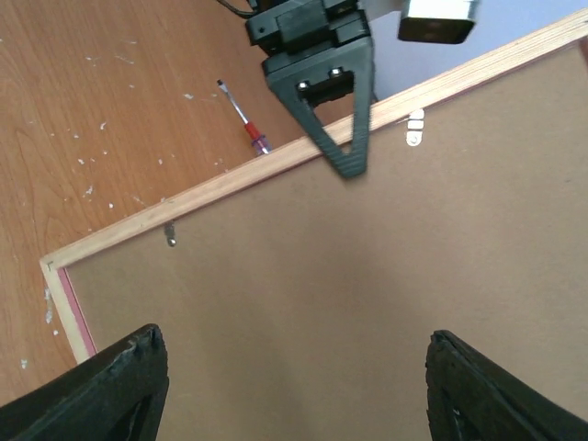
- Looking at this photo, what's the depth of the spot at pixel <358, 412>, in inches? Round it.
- Somewhere near 9 in.
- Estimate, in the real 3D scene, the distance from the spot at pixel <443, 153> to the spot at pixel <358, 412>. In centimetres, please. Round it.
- Close to 18 cm.
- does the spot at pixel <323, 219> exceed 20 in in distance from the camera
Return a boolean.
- false
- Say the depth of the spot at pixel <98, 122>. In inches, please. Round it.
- Looks like 16 in.
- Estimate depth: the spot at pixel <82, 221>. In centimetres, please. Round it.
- The depth is 37 cm.
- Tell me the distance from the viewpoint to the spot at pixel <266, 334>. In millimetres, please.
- The depth is 252 mm.
